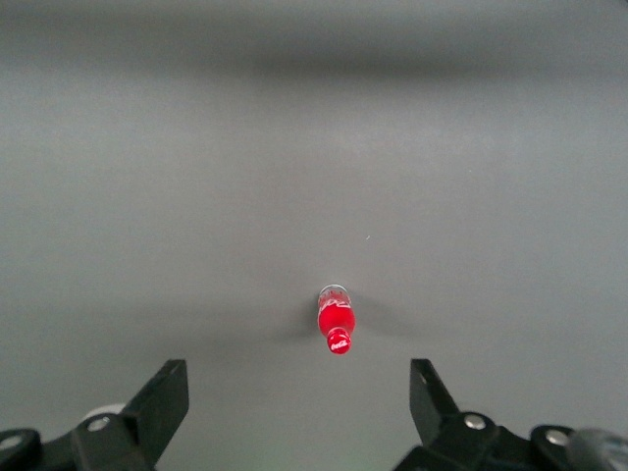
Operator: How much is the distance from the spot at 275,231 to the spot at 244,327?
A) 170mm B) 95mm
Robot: A
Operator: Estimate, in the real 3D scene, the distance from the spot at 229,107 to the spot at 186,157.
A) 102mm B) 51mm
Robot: A
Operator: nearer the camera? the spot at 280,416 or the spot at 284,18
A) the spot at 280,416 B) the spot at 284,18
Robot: B
